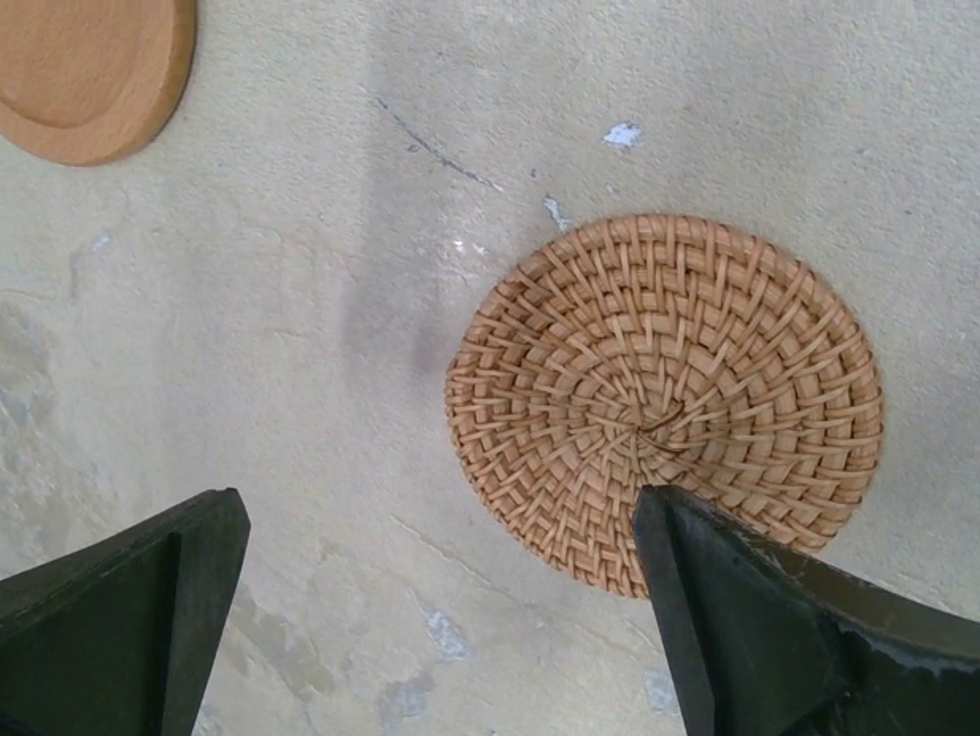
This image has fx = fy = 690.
What's the left-right separation from the fingertips to the woven round coaster @ (663, 364)? Answer: 49 mm right
Distance from the jaw tips to the woven round coaster @ (663, 364) along the approach axis? Answer: around 26 mm
